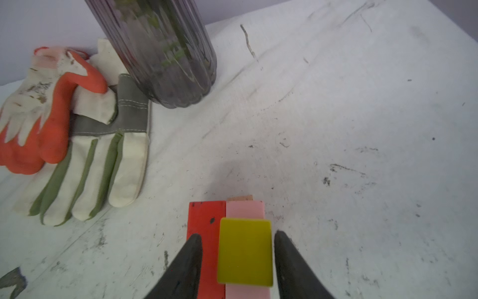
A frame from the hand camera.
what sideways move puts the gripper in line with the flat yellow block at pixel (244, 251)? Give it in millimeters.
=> Right 6 millimetres.
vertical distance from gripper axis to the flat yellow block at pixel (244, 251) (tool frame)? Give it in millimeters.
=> Down 2 millimetres.
